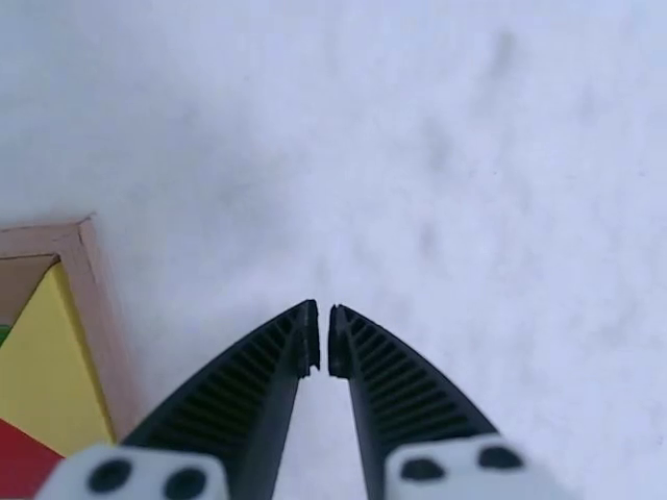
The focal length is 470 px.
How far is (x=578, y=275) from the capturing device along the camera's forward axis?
15.4cm

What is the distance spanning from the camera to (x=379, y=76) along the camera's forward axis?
13.8 centimetres

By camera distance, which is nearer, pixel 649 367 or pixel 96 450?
pixel 96 450

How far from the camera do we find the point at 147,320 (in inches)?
6.90

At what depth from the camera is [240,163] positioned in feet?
0.498

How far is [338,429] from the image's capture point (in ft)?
0.610

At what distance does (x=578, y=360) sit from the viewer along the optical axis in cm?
16.5

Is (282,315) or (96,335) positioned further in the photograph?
(96,335)

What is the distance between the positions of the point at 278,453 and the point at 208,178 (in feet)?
0.288

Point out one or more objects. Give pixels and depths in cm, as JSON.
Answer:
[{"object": "bare table", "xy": [470, 155], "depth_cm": 14.4}]

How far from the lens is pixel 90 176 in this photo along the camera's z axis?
159 millimetres

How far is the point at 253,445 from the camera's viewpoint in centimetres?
8.5

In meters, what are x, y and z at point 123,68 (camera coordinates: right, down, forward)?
(-0.063, -0.054, 0.146)

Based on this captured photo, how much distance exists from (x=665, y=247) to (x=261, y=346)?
0.422 feet

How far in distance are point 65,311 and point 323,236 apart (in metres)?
0.094

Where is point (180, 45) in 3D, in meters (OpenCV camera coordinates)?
(-0.044, -0.059, 0.142)

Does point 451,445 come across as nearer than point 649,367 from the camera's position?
Yes
